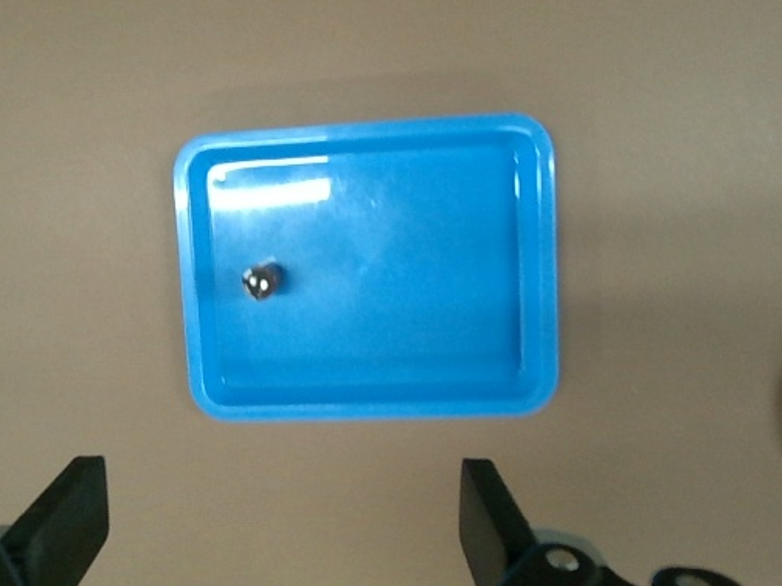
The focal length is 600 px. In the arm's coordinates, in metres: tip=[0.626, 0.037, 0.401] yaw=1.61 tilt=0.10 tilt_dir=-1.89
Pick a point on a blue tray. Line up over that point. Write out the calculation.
Blue tray: pixel (365, 403)
Spot straight below the gripper: (351, 308)
Offset right in the picture ≈ 0.013 m
Offset up in the picture ≈ -0.085 m
Picture right, in the arm's axes = (cos(yaw), sin(yaw)) = (cos(1.61), sin(1.61)) = (-0.039, 0.999)
Picture up, in the arm's axes = (-sin(yaw), cos(yaw)) = (-0.999, -0.039)
Move = offset right * picture right + offset up * picture up = 0.013 * (-0.039, 0.999) + (-0.085) * (-0.999, -0.039) = (0.084, 0.016) m
New position = tip + move = (0.626, 0.037) + (0.084, 0.016) = (0.710, 0.053) m
Distance to move = sqrt(0.084^2 + 0.016^2) = 0.086 m
Lined up already (within 0.02 m)? 0.086 >= 0.02, so no
